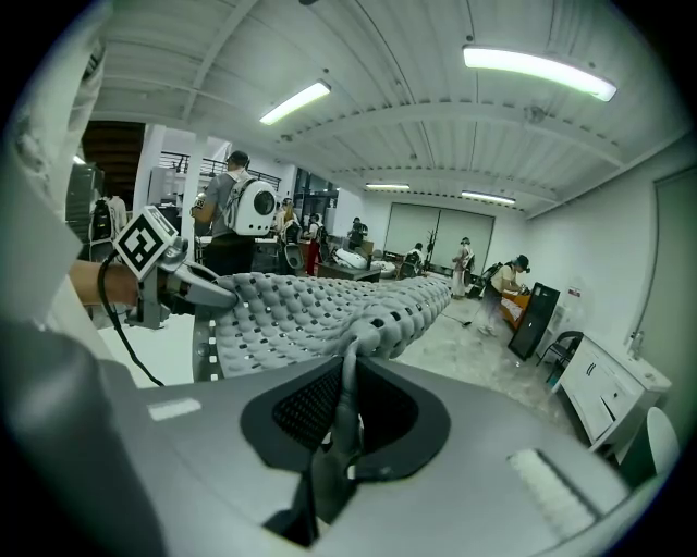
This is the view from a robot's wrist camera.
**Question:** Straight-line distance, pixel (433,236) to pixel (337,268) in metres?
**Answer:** roughly 4.16 m

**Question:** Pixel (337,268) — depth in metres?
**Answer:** roughly 1.73 m

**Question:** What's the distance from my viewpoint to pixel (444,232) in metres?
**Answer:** roughly 4.52 m

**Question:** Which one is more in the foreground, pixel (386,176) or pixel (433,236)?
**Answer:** pixel (386,176)

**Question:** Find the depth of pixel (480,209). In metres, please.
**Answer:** roughly 3.75 m

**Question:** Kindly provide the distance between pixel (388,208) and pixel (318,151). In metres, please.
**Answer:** roughly 2.88 m

